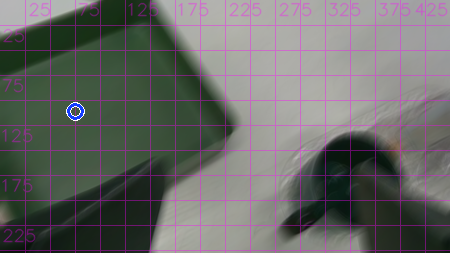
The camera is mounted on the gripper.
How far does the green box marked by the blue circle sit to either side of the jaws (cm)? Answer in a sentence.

Measured left/right from the fingertips, the green box marked by the blue circle sits 19.5 centimetres to the left.

